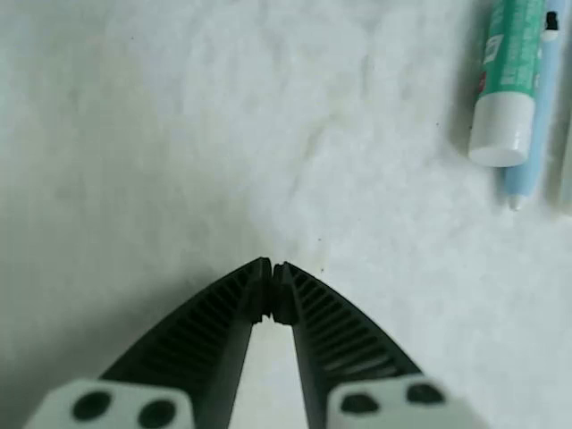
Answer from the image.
What's the camera's distance to the point at (460, 236)?
A) 16.3 cm
B) 8.7 cm
=> A
distance from camera to the point at (315, 295)?
A) 23.2 cm
B) 11.6 cm
=> B
Give me the range from the camera to the point at (269, 31).
A) 48.2 cm
B) 33.7 cm
C) 23.5 cm
D) 16.5 cm
=> D
In this photo, does the point at (278, 239) lie less than 30 cm from the point the shot was taken from?
A) Yes
B) No
=> A
What is the distance between the camera and the point at (17, 224)?
A) 13.7 cm
B) 8.9 cm
=> A
Using depth, how far is the point at (278, 239) from the point at (559, 354)?
A) 29.5 cm
B) 19.1 cm
C) 12.4 cm
=> C
Please estimate how far the point at (460, 236) lies from the point at (315, 295).
A) 4.2 cm
B) 7.9 cm
=> B
